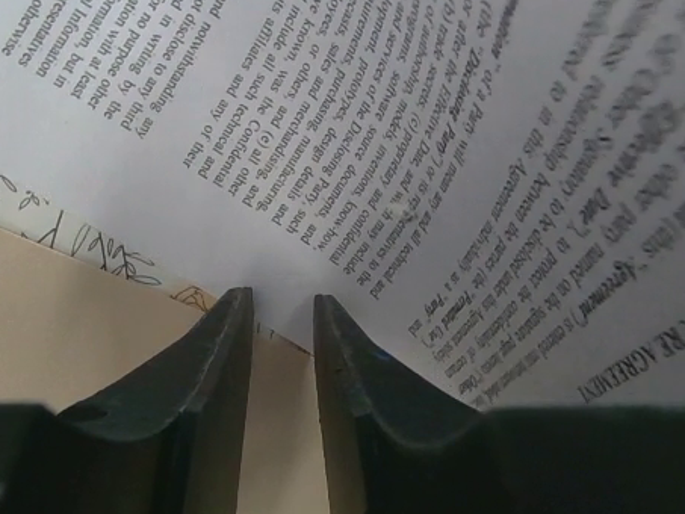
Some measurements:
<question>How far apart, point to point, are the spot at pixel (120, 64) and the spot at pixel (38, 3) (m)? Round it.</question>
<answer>0.02</answer>
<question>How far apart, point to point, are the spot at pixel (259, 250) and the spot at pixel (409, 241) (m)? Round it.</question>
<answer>0.04</answer>
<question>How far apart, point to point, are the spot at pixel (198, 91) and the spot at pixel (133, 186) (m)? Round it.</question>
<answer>0.03</answer>
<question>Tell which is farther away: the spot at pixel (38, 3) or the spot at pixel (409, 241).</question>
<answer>spot at pixel (409, 241)</answer>
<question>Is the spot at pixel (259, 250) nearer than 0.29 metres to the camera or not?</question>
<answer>yes</answer>
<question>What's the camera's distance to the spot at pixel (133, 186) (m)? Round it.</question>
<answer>0.14</answer>
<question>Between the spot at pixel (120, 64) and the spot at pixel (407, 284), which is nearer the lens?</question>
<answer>spot at pixel (120, 64)</answer>
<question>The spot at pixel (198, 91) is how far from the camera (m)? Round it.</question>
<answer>0.14</answer>
